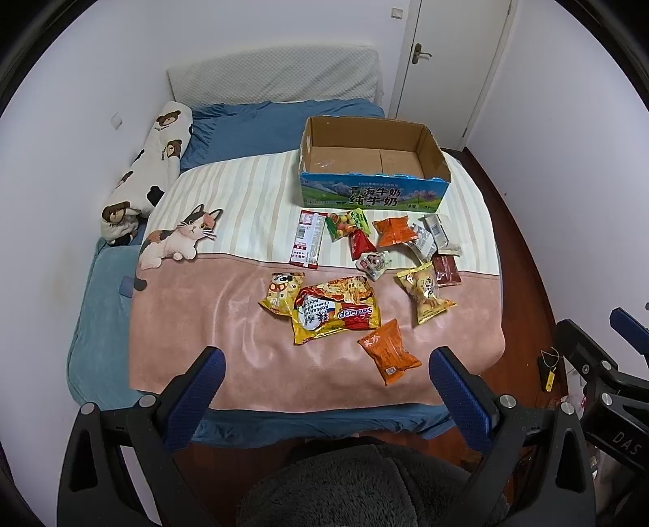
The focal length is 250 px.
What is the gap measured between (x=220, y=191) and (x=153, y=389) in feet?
2.118

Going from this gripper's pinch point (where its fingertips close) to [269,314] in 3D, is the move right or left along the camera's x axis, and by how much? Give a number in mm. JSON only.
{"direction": "left", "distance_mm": 144}

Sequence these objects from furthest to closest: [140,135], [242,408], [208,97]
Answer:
1. [208,97]
2. [140,135]
3. [242,408]

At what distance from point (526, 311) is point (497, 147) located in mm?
1537

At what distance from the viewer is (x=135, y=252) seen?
0.932 m

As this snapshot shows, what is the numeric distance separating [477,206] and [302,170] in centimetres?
52.9

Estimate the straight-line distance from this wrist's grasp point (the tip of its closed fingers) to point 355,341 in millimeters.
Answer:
450

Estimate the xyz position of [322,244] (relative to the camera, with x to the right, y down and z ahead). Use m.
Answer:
(-0.012, -0.067, 0.667)

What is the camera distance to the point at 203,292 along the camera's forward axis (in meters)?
0.611

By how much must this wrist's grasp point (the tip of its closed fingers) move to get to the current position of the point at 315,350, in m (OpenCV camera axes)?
(-0.026, 0.151, 0.423)

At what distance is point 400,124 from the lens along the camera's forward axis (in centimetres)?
68.5

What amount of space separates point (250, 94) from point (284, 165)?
1.347m

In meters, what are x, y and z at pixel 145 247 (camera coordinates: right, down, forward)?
(-0.612, -0.073, 0.669)

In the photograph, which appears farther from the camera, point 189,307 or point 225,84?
point 225,84

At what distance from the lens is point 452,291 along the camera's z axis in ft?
1.870

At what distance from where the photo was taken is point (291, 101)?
164.5cm

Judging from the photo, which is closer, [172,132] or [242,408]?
[242,408]

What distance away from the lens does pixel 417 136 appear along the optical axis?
2.340 feet

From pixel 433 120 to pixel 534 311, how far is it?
2.023m

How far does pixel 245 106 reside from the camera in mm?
1517

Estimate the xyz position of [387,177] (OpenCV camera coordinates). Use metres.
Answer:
(0.148, -0.225, 0.567)

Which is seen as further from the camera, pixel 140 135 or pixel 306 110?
pixel 306 110

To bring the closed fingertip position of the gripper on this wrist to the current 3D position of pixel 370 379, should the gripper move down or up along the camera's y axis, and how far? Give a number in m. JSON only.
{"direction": "down", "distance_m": 0.221}

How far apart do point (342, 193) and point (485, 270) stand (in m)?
0.445

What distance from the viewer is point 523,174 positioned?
1.509 meters

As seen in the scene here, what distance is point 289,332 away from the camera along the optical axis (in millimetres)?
576

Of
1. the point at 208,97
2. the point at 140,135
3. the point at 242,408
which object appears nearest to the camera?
the point at 242,408
